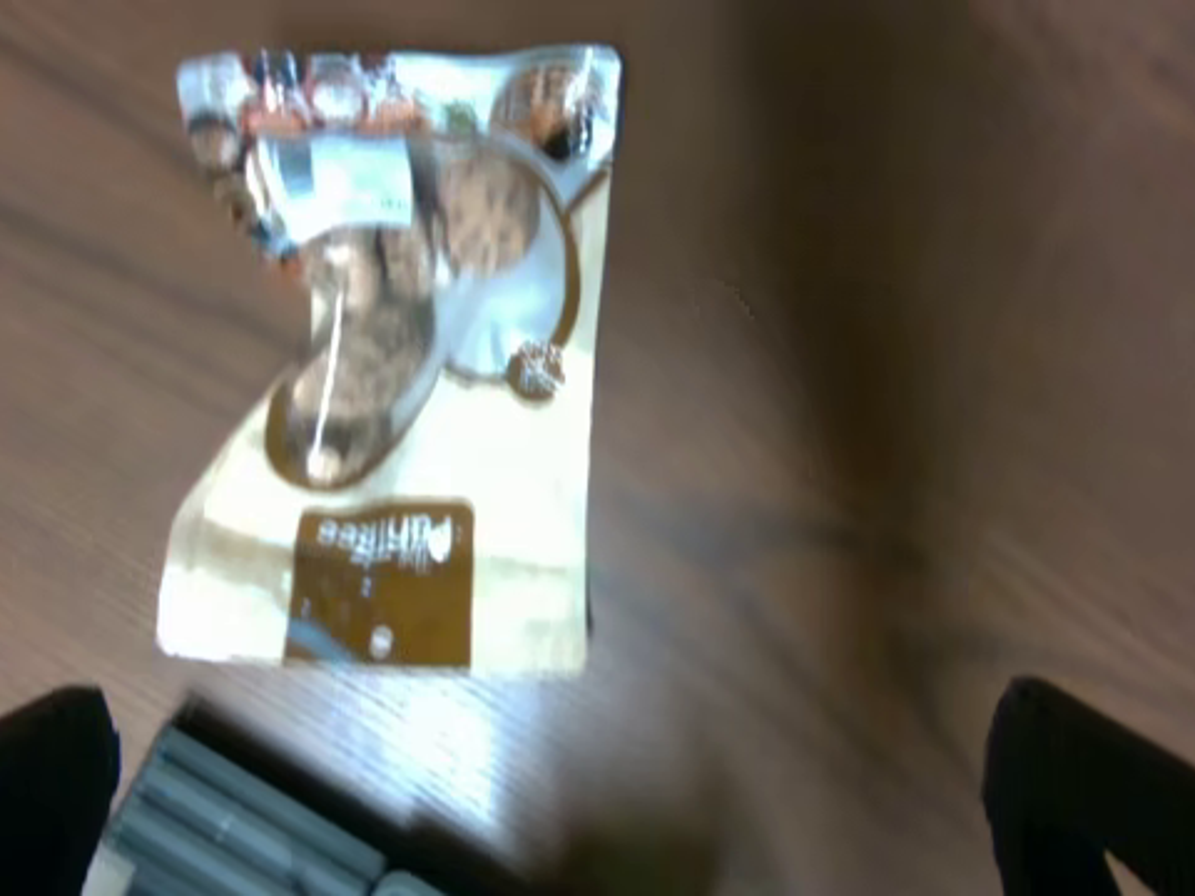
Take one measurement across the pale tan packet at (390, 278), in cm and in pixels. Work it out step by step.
True span ~ 21.9 cm
Opposite edges: (377, 662), (399, 52)
Span in the image = sqrt((399 - 377)**2 + (662 - 52)**2) = 610 px
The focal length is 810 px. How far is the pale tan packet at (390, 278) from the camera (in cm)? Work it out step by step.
Depth = focal length * true span / span in the image = 810 * 21.9 / 610 = 29.1 cm
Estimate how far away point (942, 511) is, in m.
0.309
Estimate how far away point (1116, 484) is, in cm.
30.3
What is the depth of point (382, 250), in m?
0.274
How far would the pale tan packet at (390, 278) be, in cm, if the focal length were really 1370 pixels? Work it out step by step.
Depth = focal length * true span / span in the image = 1370 * 21.9 / 610 = 49.2 cm
